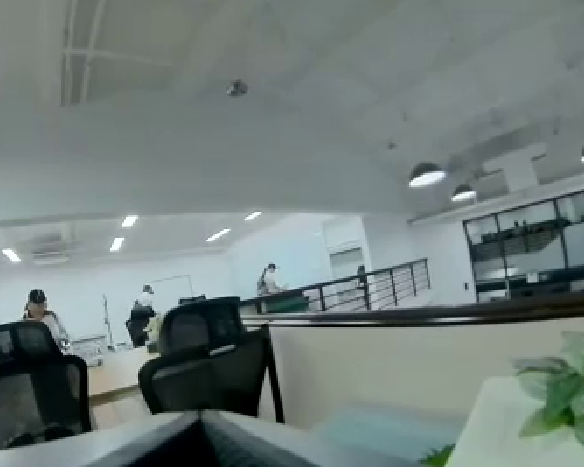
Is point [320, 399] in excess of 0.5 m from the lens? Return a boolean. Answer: true
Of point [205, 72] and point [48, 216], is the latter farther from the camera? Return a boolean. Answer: false
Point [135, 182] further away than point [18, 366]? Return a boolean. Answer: true
